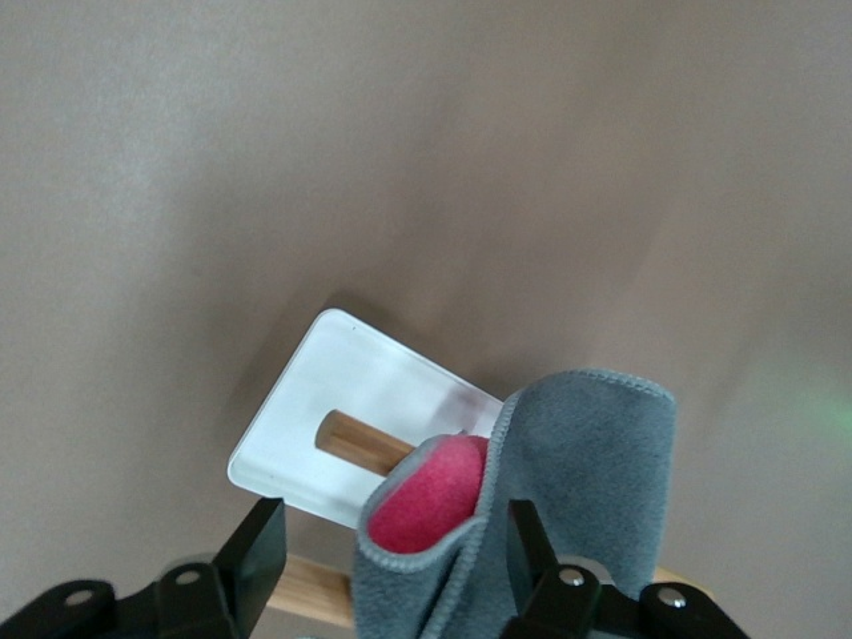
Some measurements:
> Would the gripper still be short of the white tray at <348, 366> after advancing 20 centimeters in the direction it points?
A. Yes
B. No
B.
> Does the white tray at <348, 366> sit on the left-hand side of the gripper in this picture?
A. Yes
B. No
A.
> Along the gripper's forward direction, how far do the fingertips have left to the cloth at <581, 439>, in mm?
22 millimeters.
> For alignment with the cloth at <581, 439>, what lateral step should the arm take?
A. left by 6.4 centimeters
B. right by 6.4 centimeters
B.
